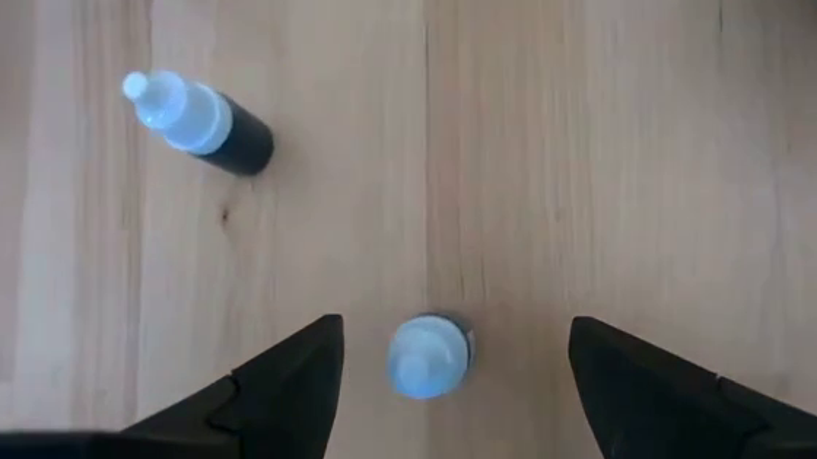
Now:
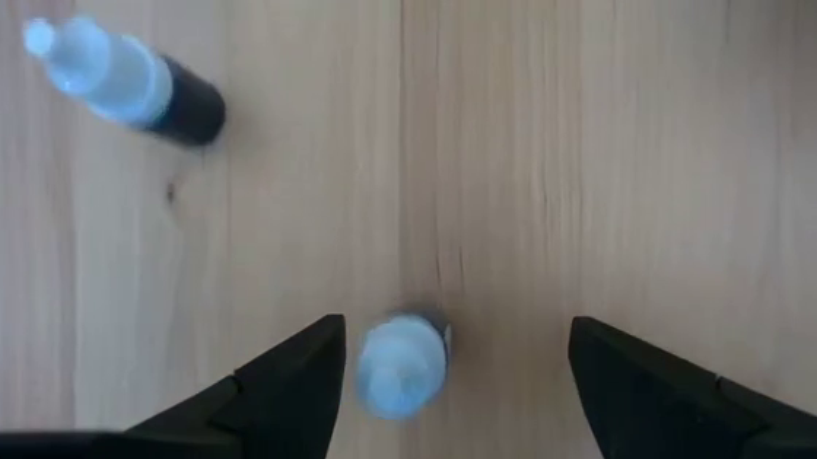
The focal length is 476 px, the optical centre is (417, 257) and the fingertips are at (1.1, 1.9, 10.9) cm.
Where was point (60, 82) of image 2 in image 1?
[144, 119]
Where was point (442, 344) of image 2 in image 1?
[465, 341]
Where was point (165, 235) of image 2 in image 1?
[219, 252]
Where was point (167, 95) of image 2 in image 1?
[227, 130]
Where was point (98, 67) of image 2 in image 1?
[175, 108]
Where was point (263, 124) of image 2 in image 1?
[306, 153]
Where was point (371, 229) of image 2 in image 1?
[401, 244]
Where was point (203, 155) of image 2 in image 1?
[254, 182]
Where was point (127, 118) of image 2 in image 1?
[195, 150]
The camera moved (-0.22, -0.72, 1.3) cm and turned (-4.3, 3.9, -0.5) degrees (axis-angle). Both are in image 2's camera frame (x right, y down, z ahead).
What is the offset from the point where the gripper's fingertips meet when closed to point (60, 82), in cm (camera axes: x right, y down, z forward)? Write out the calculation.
Match in image 1: (144, 119)
Lens distortion: small
Without the rotation = (144, 119) rotated by (4.3, -3.9, 0.5) degrees = (93, 70)
Disparity in x = 93 - 60 = 33 px
Pixels from centre = 93 - 417 = -324 px
Depth = (focal length * move right - pixels from centre * move ahead) / disparity = (476 * (-0.22) - (-324) * 1.3) / 33 = (-104.72 - (-421.2)) / 33 = 316.48 / 33 = 9.6 cm
Right of the camera = (x - centre x) * depth / focal length = (60 - 417) * 9.6 / 476 = -7.2 cm
Down from the camera = (y - centre y) * depth / focal length = (82 - 257) * 9.6 / 476 = -3.5 cm
Offset = (right, down, depth) - fingertips = (-7.2, -3.5, 9.6) - (1.1, 1.9, 10.9) = (-8.3, -5.4, -1.3) cm
Between the fingers? no
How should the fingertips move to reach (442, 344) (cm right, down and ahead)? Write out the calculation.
Match in image 1: (465, 341)
Lens distortion: small
Without the rotation = (465, 341) rotated by (4.3, -3.9, 0.5) degrees = (432, 305)
Disparity in y = 305 - 344 = -39 px
Pixels from centre = 305 - 257 = 48 px
Depth = (focal length * move down - pixels from centre * move ahead) / disparity = (476 * (-0.72) - 48 * 1.3) / (-39) = (-342.72 - 62.4) / (-39) = -405.12 / (-39) = 10.4 cm
Right of the camera = (x - centre x) * depth / focal length = (442 - 417) * 10.4 / 476 = 0.5 cm
Down from the camera = (y - centre y) * depth / focal length = (344 - 257) * 10.4 / 476 = 1.9 cm
Offset = (right, down, depth) - fingertips = (0.5, 1.9, 10.4) - (1.1, 1.9, 10.9) = (-0.6, 0.0, -0.5) cm
Between the fingers? yes
